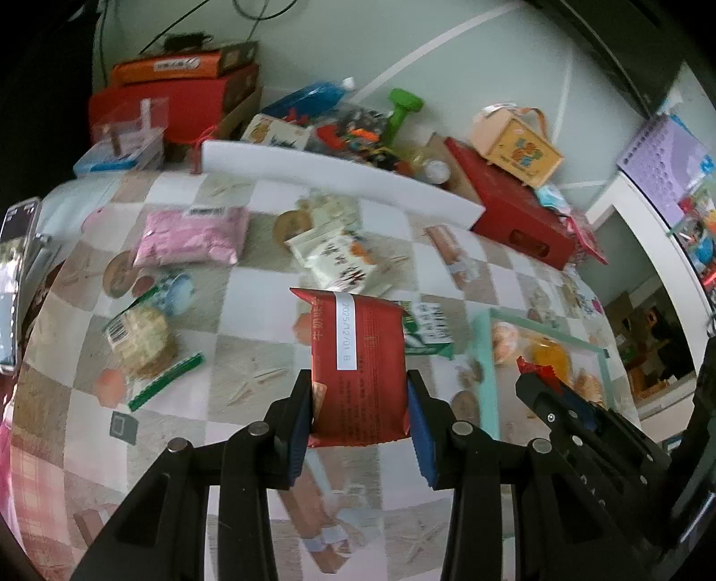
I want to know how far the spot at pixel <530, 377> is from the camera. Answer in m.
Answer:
Approximately 0.145 meters
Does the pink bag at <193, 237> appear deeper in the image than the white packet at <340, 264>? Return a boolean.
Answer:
False
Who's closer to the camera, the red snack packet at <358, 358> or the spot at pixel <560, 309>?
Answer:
The red snack packet at <358, 358>
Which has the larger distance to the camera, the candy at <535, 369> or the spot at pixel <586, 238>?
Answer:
The spot at pixel <586, 238>
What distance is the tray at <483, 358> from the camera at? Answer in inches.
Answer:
Approximately 9.6 inches
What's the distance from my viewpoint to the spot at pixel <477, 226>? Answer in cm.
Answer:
Approximately 44.7 centimeters
